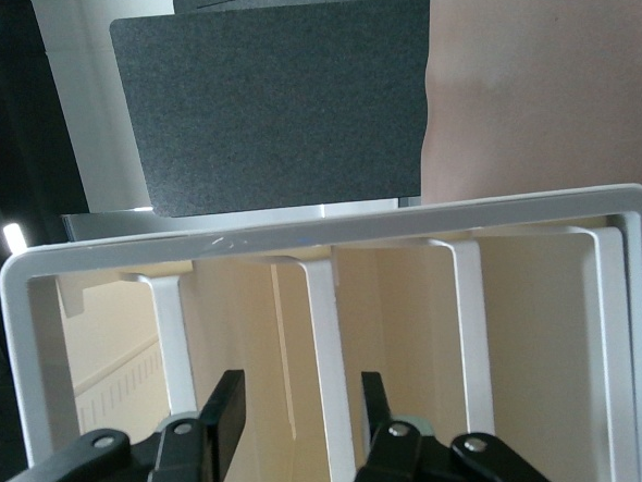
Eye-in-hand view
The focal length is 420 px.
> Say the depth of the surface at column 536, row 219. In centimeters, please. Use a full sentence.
In this image, the depth of the surface at column 536, row 219 is roughly 18.1 cm.
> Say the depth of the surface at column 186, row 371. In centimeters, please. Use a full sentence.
In this image, the depth of the surface at column 186, row 371 is roughly 18.2 cm.
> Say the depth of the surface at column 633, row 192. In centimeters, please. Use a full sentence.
In this image, the depth of the surface at column 633, row 192 is roughly 18.1 cm.
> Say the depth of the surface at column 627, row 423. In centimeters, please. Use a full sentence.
In this image, the depth of the surface at column 627, row 423 is roughly 19.2 cm.
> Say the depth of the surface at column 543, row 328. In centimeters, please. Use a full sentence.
In this image, the depth of the surface at column 543, row 328 is roughly 22.0 cm.
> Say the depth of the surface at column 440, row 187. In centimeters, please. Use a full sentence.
In this image, the depth of the surface at column 440, row 187 is roughly 52.8 cm.
